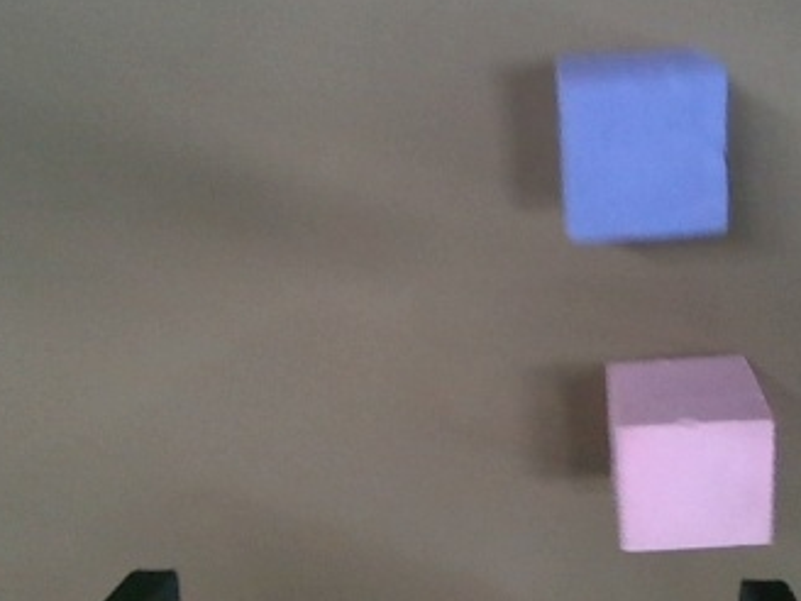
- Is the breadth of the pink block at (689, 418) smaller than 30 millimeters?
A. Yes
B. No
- B
